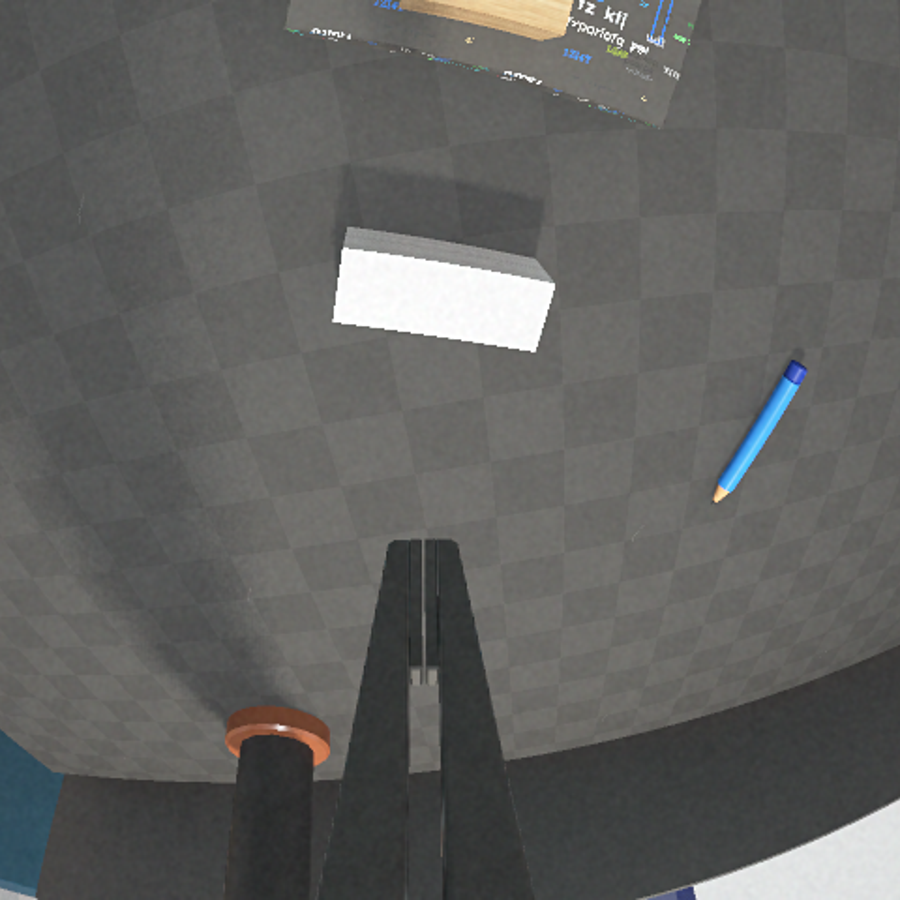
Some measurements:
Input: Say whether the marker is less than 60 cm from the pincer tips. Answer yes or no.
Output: yes
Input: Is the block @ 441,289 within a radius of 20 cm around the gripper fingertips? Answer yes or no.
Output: yes
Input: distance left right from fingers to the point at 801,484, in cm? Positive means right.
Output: 24.9
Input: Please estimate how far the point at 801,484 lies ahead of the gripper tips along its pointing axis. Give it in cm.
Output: 15.4
